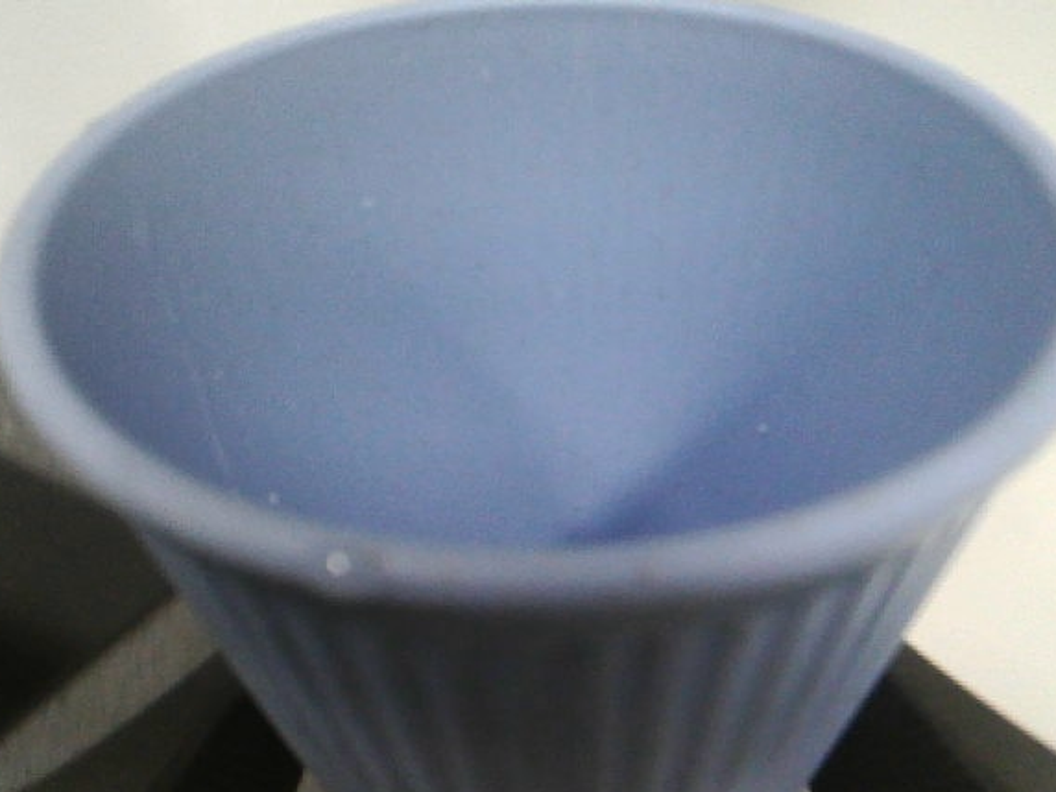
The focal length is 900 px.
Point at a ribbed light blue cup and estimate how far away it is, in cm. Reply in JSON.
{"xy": [556, 373], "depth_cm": 13.7}
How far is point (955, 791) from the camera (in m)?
0.085
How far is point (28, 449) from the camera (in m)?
0.409
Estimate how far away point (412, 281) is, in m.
0.122
